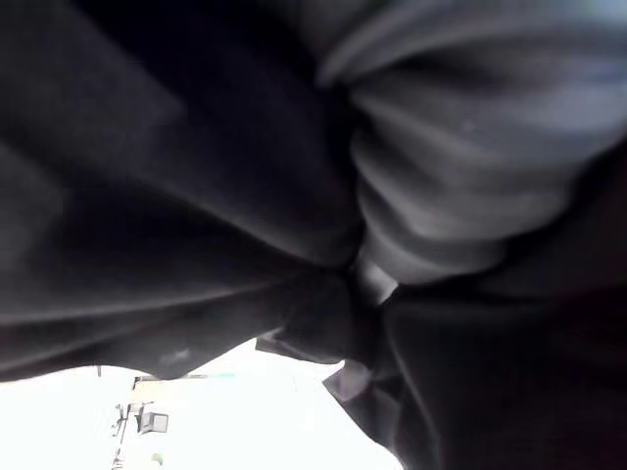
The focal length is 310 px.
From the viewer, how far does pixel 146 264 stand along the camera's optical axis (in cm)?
6.7

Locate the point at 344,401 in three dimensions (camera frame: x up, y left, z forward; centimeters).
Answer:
(-5.3, -0.9, 10.8)

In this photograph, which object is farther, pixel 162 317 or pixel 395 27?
pixel 162 317

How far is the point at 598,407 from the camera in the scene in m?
0.05

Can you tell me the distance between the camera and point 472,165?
0.06 metres

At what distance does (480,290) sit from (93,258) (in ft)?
0.28

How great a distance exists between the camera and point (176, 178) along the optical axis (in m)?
0.06

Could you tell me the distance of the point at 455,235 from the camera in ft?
0.22

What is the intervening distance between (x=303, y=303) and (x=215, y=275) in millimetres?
31

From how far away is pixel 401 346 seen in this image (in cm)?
8.0

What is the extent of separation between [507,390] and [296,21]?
3.09 inches

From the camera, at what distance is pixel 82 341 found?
70 millimetres

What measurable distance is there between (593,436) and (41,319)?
106 mm

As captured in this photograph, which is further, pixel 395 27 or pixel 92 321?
pixel 92 321

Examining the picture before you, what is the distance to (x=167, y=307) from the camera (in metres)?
0.08

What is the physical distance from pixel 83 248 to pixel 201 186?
0.03 m

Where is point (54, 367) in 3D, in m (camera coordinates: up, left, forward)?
(-0.026, 0.061, 0.069)

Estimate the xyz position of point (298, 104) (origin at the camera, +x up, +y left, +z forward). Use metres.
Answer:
(0.030, 0.004, 0.062)

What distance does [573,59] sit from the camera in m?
0.04

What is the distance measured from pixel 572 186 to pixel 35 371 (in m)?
0.11

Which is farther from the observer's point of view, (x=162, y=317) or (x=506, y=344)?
(x=162, y=317)
